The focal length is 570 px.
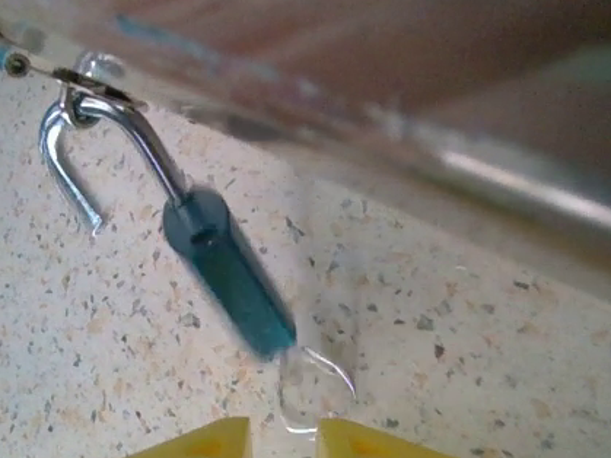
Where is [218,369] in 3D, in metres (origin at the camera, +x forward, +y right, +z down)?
(0.133, -0.021, 0.033)

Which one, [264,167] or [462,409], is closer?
[462,409]

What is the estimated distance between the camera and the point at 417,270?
0.369ft

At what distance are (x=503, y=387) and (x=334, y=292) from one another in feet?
0.124

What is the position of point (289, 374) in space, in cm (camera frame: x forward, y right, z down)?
(12.2, -0.4, 3.1)

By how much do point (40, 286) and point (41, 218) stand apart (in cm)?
2.3

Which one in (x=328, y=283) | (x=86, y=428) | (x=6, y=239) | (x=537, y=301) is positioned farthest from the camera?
(x=6, y=239)

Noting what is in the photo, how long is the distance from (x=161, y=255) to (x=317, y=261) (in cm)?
4.9

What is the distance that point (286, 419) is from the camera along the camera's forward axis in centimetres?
12.0

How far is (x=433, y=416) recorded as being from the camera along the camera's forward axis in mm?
105

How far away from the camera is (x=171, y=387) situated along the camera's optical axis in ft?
0.456

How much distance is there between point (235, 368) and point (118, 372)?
40mm

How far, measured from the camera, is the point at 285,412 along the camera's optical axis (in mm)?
121

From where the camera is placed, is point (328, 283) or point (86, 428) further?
point (86, 428)

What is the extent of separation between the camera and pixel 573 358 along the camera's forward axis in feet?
0.312

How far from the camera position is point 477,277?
106 mm

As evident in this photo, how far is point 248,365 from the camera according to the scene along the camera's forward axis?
0.421 ft

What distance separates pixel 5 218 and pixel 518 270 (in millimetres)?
172

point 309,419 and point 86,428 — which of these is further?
point 86,428

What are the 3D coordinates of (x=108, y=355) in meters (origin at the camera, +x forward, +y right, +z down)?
(0.153, -0.054, 0.035)

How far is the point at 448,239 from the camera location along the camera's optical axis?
0.363ft

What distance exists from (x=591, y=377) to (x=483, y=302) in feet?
0.068

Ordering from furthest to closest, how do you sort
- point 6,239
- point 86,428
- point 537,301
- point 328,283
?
1. point 6,239
2. point 86,428
3. point 328,283
4. point 537,301
